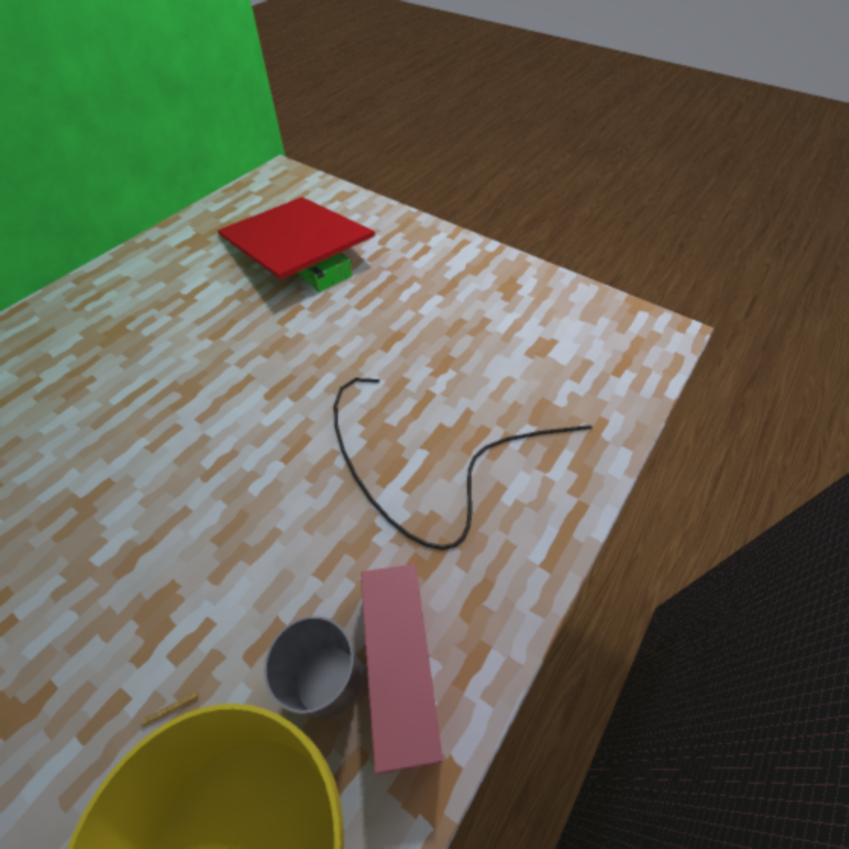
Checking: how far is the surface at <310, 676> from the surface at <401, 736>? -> 0.114 meters
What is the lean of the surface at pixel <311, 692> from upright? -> 90°
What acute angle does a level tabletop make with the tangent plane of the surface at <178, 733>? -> 86°
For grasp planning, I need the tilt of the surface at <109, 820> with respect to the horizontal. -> 84°
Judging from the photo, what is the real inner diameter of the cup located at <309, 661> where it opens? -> 0.064 meters
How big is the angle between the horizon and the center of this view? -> 55°
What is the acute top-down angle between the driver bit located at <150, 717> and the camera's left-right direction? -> 28°
